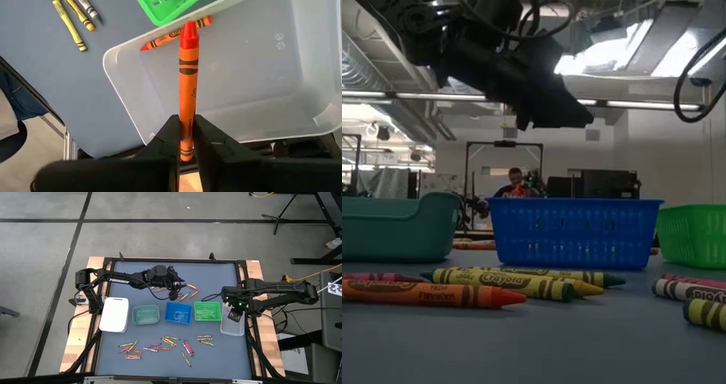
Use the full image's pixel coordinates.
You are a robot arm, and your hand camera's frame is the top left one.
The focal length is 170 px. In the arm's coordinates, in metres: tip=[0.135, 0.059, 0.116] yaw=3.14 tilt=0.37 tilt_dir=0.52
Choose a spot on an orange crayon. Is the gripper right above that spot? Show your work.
Orange crayon: at (186, 74)
Spot straight below the gripper: (211, 62)
Gap right in the image ~ 0.001 m
Gap up in the image ~ 0.040 m, after correcting for the viewing angle (in raw pixels, the point is below the landing spot)
Image right, in the arm's axes = (cos(yaw), sin(yaw)) = (cos(3.14), sin(3.14)) = (-1.000, 0.002)
Image up, in the arm's axes = (-sin(yaw), cos(yaw)) = (-0.002, -1.000)
Move = gap right * image right + gap up * image up = 0.001 * (-1.000, 0.002) + 0.040 * (-0.002, -1.000) = (-0.001, -0.040) m
Target = tip + move = (0.135, 0.059) + (-0.001, -0.040) = (0.134, 0.019) m
Distance to move = sqrt((-0.001)**2 + (-0.040)**2) = 0.040 m
Lined up (within 0.02 m)? 0.040 >= 0.02, so no
